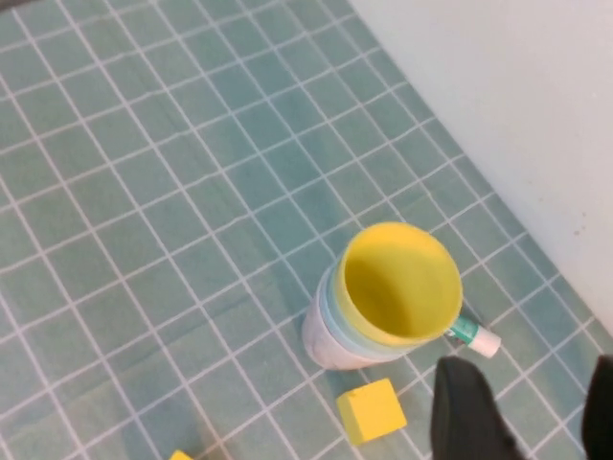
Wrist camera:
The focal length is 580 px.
**Question:** Distance of the spot at (442, 270) from the lens? In cm, please. Number only.
**Answer:** 37.7

**Question:** Distance of the spot at (442, 99) from the lens? In cm, please. Number only.
**Answer:** 58.3

**Question:** Distance of the spot at (150, 149) from the lens? In cm, please. Number only.
**Answer:** 52.3

**Question:** Distance of the spot at (179, 49) from the lens? In cm, please. Number only.
**Answer:** 57.9

**Question:** Distance of the spot at (477, 65) from the lens? In cm, please. Number only.
**Answer:** 53.0

